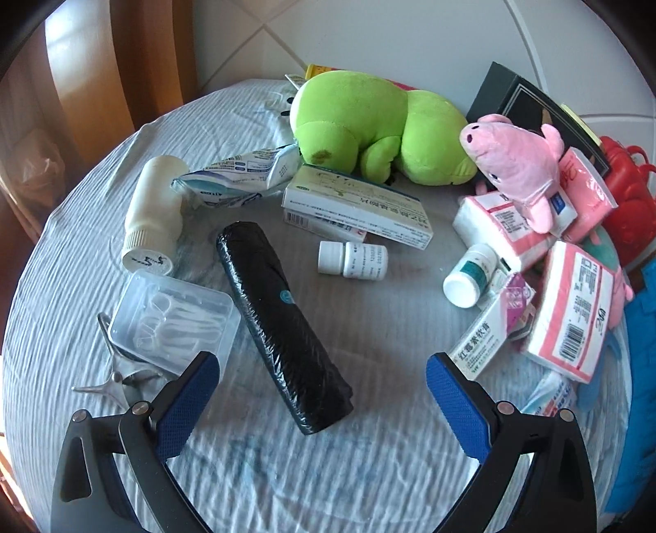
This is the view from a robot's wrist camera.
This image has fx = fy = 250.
**Question:** What's the distance from my viewpoint to the black wrapped roll near (x=283, y=324)? Round it.
**Answer:** Approximately 0.15 m

**Question:** Need depth of the spot at (x=317, y=304) from the camera. Round it.
**Answer:** Approximately 0.19 m

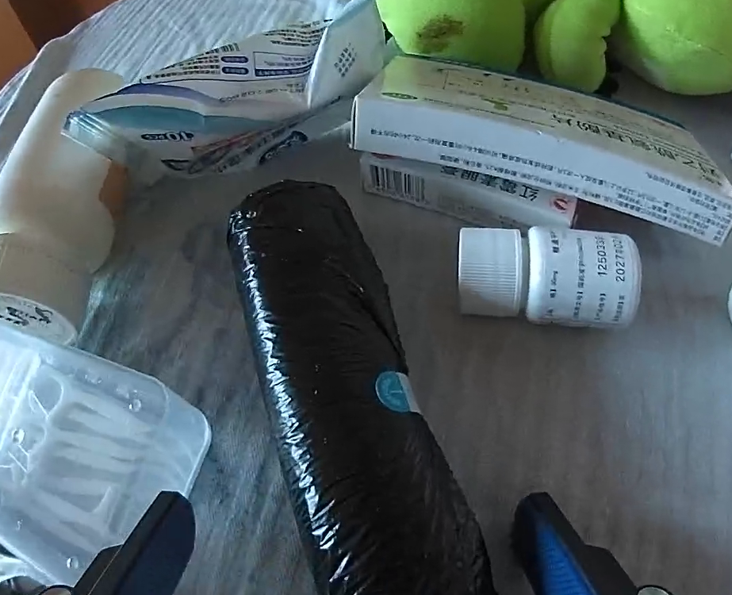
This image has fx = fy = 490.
**Question:** What's the distance from my viewpoint to the bag roll near (x=372, y=458)? Round it.
**Answer:** Approximately 0.09 m

**Question:** Need depth of the worktop near (x=641, y=426) from the camera. Round it.
**Answer:** Approximately 0.12 m

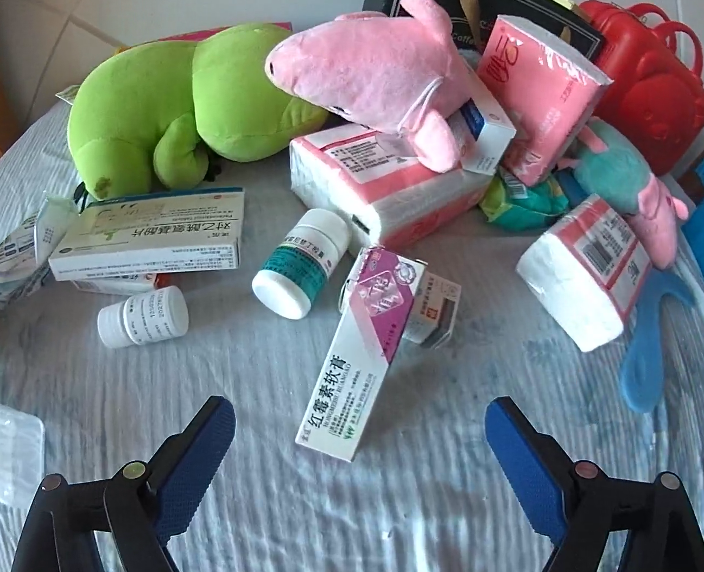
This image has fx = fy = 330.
**Question:** What's the distance from my viewpoint to the green plush near (x=172, y=114)? Round it.
**Answer:** Approximately 0.18 m

**Question:** Need depth of the white ointment box near (x=354, y=363) from the camera. Round it.
**Answer:** Approximately 0.15 m

